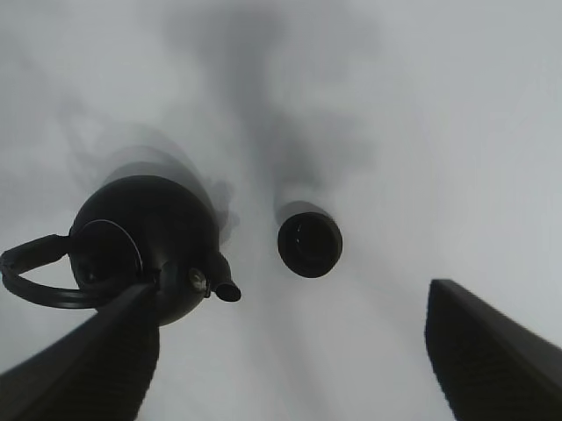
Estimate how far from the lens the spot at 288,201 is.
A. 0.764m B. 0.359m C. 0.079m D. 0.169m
B.
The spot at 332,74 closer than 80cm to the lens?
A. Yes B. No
A.
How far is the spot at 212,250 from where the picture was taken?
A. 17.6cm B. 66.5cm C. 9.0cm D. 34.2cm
D.
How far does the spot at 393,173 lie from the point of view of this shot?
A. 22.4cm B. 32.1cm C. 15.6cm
B.
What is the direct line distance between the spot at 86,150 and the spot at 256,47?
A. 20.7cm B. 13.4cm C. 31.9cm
A.
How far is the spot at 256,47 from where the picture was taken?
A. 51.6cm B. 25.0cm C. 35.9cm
C.
